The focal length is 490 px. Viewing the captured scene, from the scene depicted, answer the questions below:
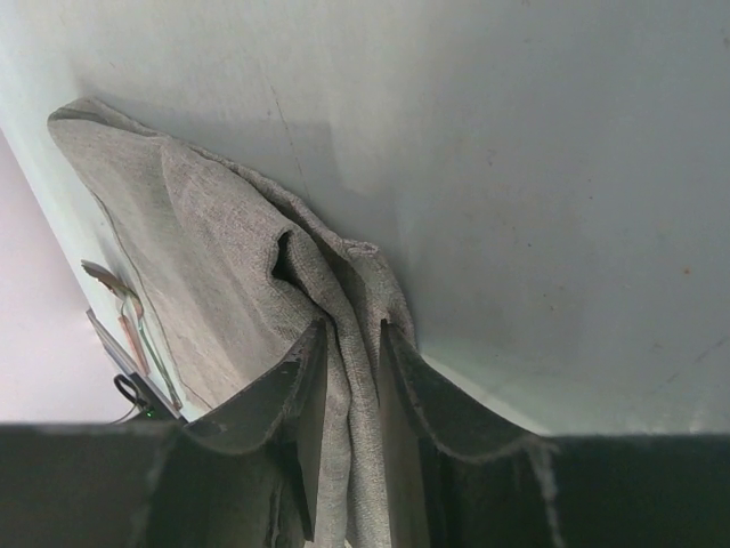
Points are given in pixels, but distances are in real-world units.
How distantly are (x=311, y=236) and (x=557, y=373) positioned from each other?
0.265 feet

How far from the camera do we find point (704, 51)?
0.066 metres

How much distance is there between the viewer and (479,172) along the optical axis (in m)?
0.101

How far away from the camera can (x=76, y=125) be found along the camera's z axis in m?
0.261

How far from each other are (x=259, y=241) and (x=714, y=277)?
0.391ft

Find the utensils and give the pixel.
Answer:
(123, 311)

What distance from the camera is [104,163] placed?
0.825ft

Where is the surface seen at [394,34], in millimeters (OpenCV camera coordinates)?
(6, -50, 102)

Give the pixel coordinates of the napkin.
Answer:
(212, 251)

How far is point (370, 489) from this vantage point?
170 mm

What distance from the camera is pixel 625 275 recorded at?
0.288ft

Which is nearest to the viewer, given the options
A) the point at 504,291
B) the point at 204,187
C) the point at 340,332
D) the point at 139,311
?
the point at 504,291

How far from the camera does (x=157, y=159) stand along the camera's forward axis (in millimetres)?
220

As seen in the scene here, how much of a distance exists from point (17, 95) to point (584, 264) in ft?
1.683

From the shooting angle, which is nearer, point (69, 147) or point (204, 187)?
point (204, 187)

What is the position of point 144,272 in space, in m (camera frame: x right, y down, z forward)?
(-0.155, -0.001, 0.341)

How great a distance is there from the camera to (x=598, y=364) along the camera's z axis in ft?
0.331

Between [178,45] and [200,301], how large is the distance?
14.6cm

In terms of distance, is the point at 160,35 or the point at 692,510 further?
the point at 160,35
